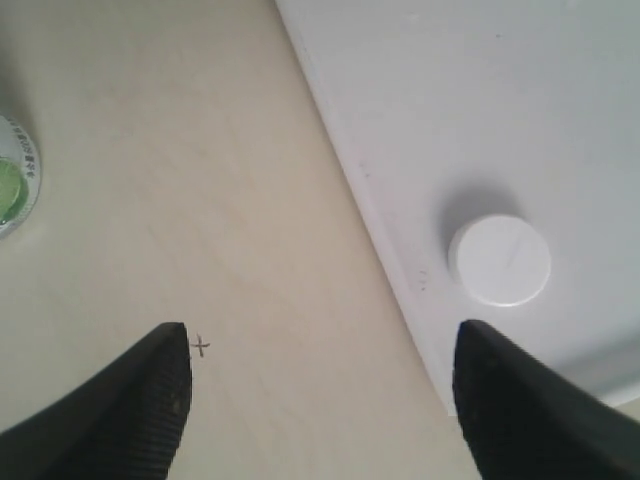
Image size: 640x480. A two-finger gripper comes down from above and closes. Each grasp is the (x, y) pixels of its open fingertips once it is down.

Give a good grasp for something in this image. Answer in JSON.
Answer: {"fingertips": [[483, 192], [508, 331]]}

